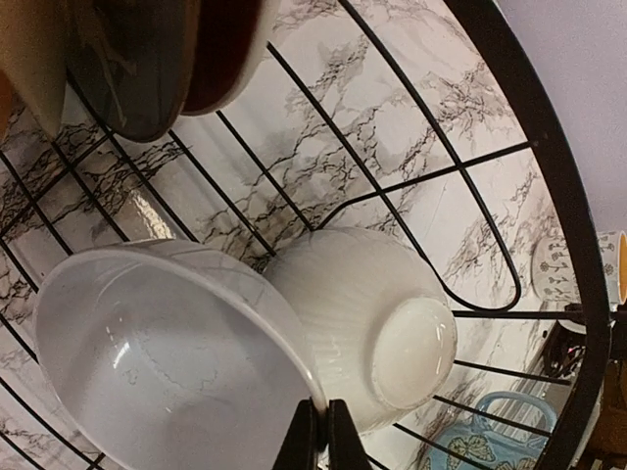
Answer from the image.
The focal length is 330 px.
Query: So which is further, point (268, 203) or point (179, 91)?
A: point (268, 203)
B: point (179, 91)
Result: A
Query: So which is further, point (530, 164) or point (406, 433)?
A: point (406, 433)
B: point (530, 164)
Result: B
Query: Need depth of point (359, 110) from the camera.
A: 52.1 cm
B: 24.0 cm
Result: B
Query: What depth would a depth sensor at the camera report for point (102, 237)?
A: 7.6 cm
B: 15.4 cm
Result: B
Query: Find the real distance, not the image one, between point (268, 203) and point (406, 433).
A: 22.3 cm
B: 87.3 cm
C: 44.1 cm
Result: A
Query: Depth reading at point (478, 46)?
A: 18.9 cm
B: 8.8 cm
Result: B
